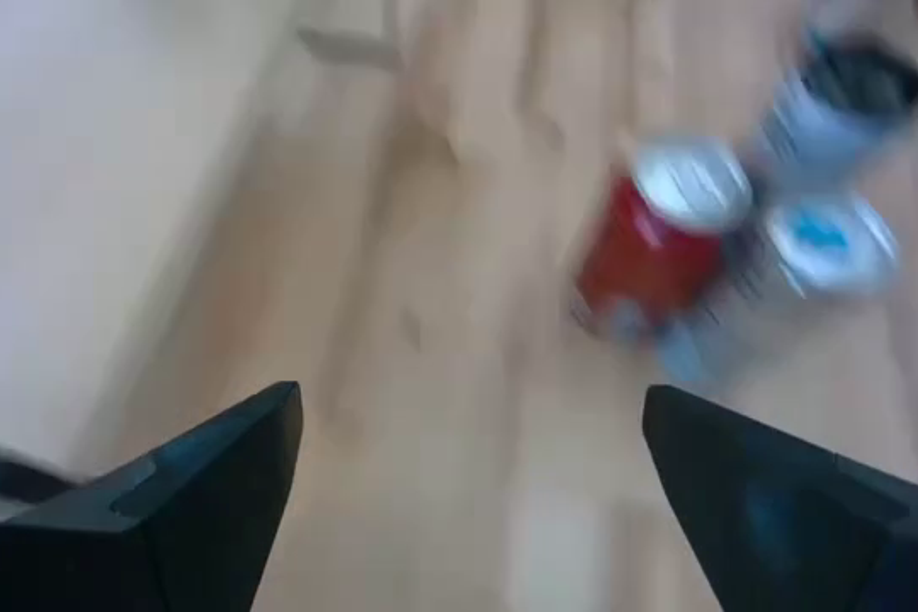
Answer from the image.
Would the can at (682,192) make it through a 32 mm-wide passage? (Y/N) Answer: N
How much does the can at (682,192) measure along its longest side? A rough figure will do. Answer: close to 125 mm
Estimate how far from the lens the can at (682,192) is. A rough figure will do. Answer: It's 251 mm away.
